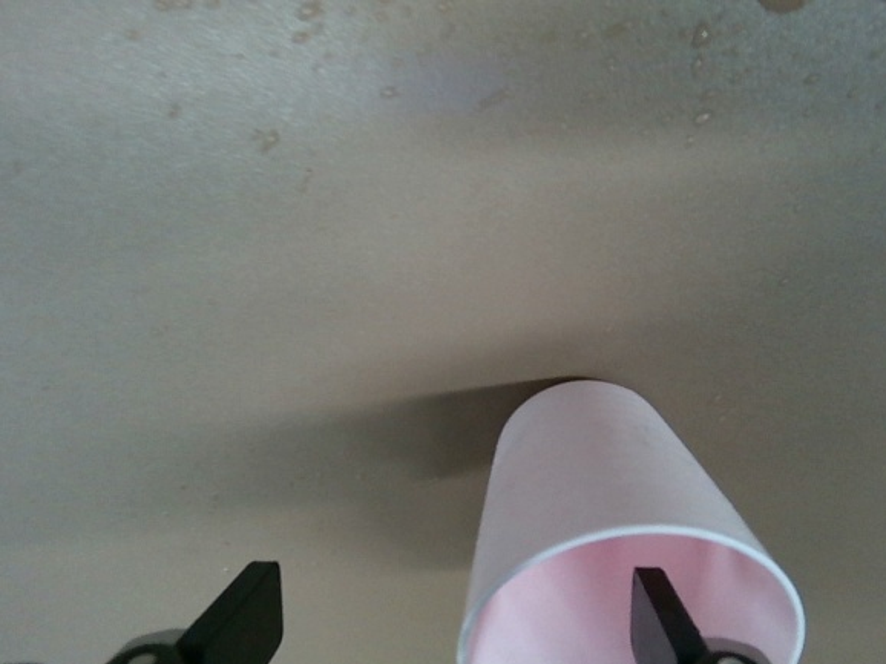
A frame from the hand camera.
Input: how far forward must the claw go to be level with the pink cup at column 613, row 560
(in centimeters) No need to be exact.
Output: Estimated 3 centimeters.
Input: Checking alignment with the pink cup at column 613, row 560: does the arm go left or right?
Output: Right for the pink cup at column 613, row 560.
